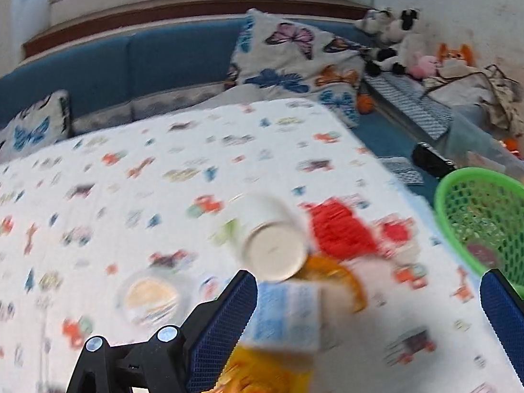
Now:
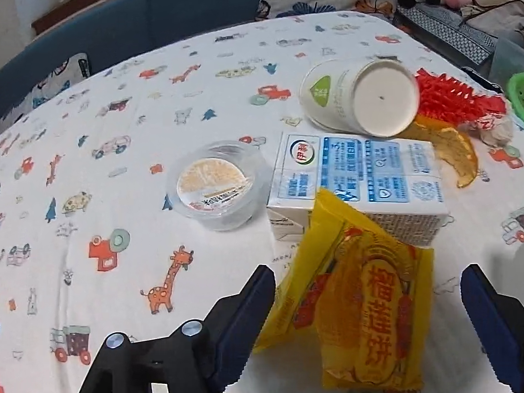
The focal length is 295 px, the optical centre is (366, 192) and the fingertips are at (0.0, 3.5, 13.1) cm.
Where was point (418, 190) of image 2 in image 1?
[296, 332]
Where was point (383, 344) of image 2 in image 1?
out of view
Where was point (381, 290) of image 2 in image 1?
out of view
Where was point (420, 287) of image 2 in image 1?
out of view
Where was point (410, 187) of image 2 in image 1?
[289, 330]
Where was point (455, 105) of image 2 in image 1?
[355, 240]
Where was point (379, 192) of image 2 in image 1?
[263, 332]
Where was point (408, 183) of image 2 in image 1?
[288, 325]
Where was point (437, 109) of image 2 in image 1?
[339, 243]
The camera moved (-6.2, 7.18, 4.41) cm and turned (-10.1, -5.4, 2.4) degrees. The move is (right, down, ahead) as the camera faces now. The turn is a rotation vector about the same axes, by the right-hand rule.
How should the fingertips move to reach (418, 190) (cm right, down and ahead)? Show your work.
In image 1: (296, 332)
Lens distortion: too large to triangulate
Depth by eye ≈ 17.7 cm
Right of the camera = (x − centre x) × depth / focal length = (418 − 366) × 17.7 / 295 = 3.1 cm
Down from the camera = (y − centre y) × depth / focal length = (190 − 192) × 17.7 / 295 = -0.1 cm
From the fingertips = (right, down, depth) − fingertips = (3.1, -0.1, 17.7) − (0.0, 3.5, 13.1) = (3.1, -3.6, 4.6) cm
Between the fingers? no
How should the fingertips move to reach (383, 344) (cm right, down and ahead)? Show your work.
In image 1: out of view, so can't triangulate
Depth by eye ≈ 12.7 cm
Right of the camera ≈ 0.8 cm
Down from the camera ≈ 7.2 cm
From the fingertips = (right, down, depth) − fingertips = (0.8, 7.2, 12.7) − (0.0, 3.5, 13.1) = (0.8, 3.7, -0.4) cm
Between the fingers? no
